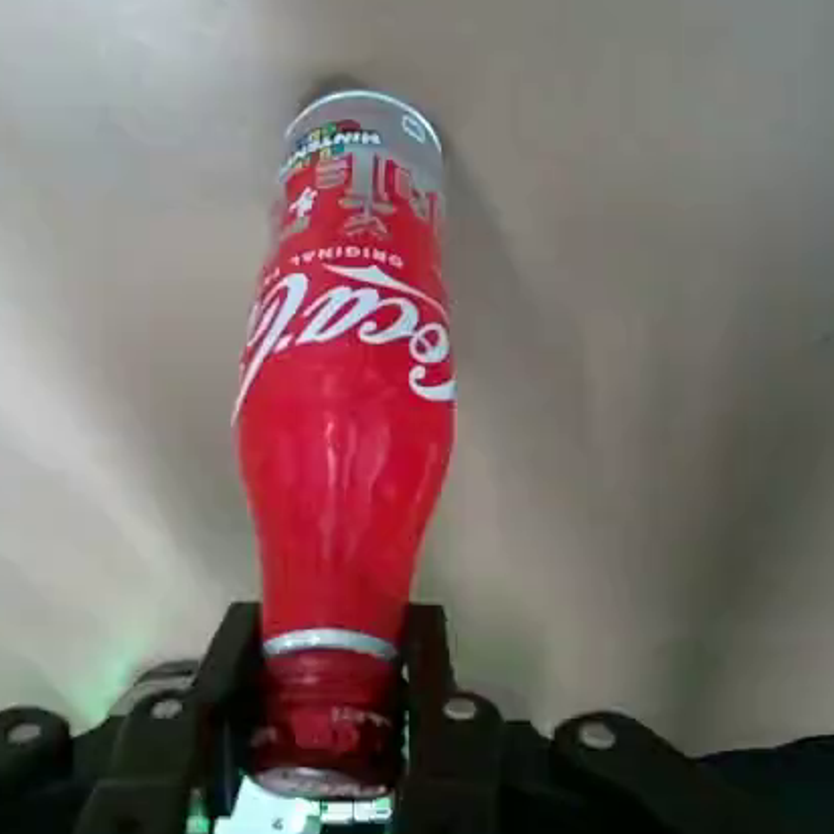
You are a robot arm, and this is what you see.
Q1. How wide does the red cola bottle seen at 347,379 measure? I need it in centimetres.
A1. About 4.6 cm across.

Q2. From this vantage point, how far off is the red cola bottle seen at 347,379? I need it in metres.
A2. Its depth is about 0.159 m.

